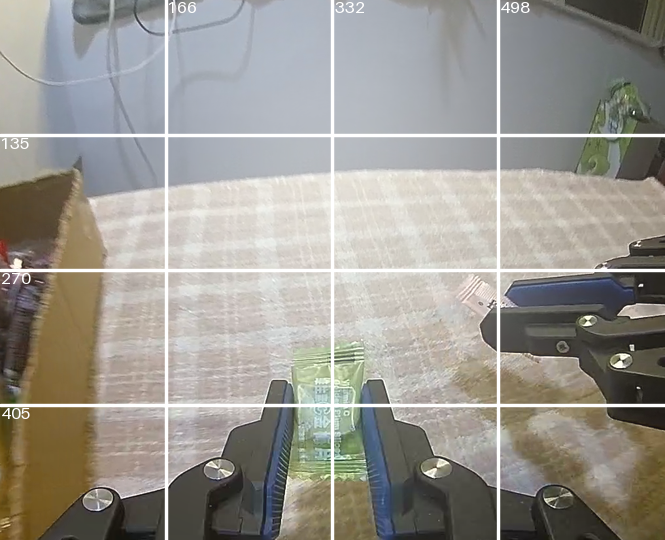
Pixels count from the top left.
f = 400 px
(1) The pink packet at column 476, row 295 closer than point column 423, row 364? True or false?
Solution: True.
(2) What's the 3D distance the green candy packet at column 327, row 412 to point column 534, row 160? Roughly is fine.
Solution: 927 mm.
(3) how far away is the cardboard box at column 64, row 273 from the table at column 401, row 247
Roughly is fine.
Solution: 202 mm.
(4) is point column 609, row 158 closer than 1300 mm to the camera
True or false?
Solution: True.
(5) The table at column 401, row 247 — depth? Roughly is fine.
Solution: 265 mm.
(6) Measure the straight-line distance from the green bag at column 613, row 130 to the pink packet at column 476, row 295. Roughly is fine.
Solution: 877 mm.
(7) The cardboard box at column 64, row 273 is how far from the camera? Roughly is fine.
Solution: 155 mm.
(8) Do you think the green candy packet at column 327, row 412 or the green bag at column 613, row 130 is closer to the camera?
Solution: The green candy packet.
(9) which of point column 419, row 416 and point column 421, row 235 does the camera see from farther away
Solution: Point column 421, row 235.
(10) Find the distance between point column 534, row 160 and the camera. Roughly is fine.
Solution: 850 mm.
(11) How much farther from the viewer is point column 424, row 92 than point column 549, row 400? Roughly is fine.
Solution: 522 mm.
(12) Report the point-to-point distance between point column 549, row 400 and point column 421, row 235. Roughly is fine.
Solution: 141 mm.
